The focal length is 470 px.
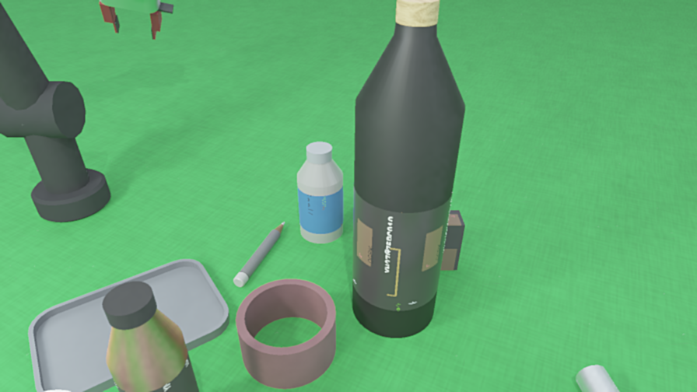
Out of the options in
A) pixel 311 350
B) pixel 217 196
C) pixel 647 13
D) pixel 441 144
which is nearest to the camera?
pixel 441 144

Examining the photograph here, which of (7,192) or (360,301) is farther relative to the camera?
(7,192)

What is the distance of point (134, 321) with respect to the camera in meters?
0.292

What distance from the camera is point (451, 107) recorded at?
34.6 centimetres

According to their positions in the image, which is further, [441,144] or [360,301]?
[360,301]

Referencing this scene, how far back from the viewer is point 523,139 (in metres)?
0.832

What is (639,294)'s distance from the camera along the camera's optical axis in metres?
0.520

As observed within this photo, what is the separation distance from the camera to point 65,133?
0.570m

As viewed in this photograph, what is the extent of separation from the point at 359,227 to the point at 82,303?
31.5 cm

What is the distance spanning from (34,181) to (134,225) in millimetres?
219

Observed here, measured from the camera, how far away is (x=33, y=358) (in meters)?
0.433

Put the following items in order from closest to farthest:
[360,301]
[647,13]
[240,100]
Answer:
[360,301] < [240,100] < [647,13]

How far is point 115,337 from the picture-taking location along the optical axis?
0.301 metres

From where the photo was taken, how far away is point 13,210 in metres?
0.646

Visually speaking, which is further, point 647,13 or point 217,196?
point 647,13

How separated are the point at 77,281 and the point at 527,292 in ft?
1.663

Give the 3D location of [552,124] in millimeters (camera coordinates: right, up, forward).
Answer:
(385, 134, 883)

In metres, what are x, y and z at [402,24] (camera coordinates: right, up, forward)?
(0.038, 0.121, 0.331)

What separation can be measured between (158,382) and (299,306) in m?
0.184

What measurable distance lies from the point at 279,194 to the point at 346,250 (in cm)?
15.8

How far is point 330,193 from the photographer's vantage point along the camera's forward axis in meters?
0.552

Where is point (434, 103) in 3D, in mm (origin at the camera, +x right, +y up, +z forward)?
(62, 67, 339)

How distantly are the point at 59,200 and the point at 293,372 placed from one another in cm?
40.8
